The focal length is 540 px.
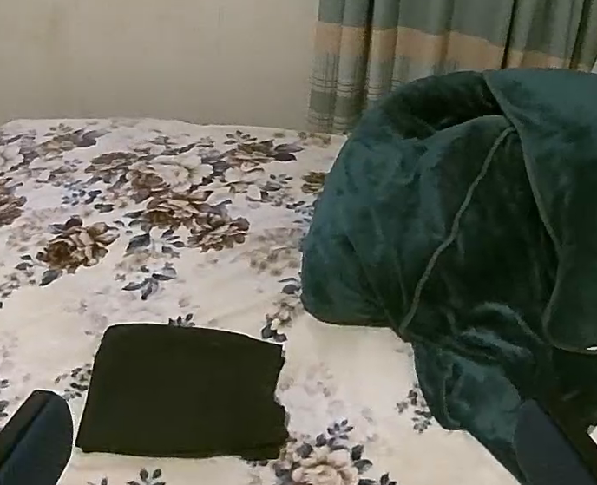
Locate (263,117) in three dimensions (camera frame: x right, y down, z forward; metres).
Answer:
(-0.118, -0.422, 1.774)

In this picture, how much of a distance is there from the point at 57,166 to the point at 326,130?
2.721 feet

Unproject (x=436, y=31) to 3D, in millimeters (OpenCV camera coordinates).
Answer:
(419, -638, 1493)

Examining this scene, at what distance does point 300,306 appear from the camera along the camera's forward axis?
3.248 ft

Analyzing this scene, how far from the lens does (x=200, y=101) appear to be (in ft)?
5.759

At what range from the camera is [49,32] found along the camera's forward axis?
5.372 feet

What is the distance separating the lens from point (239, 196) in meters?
1.262

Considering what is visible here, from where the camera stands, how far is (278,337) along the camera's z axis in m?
0.928

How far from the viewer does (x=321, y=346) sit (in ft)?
3.010

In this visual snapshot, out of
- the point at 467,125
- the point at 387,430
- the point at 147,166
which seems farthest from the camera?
the point at 147,166

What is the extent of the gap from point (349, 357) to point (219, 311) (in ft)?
0.829

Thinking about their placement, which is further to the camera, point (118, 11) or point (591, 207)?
point (118, 11)

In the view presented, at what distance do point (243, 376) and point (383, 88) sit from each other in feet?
3.572

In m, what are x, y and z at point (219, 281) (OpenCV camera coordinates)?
(-0.152, 0.076, 1.031)

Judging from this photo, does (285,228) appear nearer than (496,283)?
No

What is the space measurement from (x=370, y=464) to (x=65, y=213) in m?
0.893

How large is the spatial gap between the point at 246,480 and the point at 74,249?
641 millimetres

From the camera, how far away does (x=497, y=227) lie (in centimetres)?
91.1

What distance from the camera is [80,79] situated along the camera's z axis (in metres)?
1.731

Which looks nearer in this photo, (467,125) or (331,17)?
(467,125)

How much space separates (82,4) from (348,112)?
979mm

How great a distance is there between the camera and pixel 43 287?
3.216 ft

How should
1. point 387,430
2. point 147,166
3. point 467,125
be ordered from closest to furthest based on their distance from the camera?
1. point 387,430
2. point 467,125
3. point 147,166
